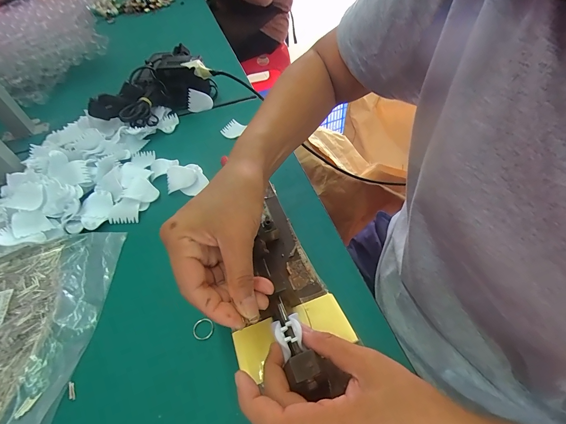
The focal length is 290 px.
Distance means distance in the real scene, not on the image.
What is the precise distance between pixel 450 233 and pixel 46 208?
0.47 m

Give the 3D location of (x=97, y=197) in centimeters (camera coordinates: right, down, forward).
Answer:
(-25.6, -2.0, 39.7)

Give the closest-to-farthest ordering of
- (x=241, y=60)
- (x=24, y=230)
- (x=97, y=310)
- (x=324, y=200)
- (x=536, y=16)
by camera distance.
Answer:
(x=536, y=16) < (x=97, y=310) < (x=24, y=230) < (x=324, y=200) < (x=241, y=60)

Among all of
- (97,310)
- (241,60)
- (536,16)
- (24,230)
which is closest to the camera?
(536,16)

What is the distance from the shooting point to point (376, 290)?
0.42 m

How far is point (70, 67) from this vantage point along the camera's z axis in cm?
67.6

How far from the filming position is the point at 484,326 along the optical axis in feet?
0.93

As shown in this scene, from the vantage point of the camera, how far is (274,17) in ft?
4.24

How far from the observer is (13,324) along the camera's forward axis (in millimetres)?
293

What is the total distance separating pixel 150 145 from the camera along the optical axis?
49.3cm

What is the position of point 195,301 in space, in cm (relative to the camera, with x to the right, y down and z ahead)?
(-6.4, 6.5, 20.8)

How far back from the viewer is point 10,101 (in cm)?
50.4

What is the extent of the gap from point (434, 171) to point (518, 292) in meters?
0.11

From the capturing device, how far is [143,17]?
1027 millimetres

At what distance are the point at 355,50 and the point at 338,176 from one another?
302 mm

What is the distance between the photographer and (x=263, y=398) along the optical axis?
185 mm

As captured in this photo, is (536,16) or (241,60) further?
(241,60)

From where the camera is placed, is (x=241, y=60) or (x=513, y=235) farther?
(x=241, y=60)

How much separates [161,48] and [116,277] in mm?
1309

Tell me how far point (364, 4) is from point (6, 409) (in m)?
0.50

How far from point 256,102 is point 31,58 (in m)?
0.52

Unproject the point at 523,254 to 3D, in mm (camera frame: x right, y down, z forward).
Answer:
(168, 30, 201)

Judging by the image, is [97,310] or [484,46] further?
[97,310]
